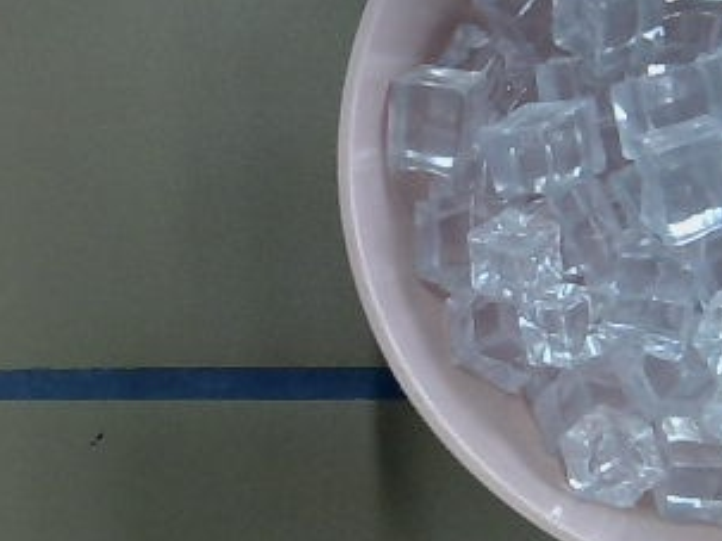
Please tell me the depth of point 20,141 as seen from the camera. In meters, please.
The camera is 0.365 m from point 20,141.

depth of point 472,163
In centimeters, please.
Close to 29.3 cm.

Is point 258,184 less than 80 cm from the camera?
yes

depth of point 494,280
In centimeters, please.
Depth: 29.0 cm.

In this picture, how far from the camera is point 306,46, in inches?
Depth: 14.2 in.

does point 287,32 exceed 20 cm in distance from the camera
yes

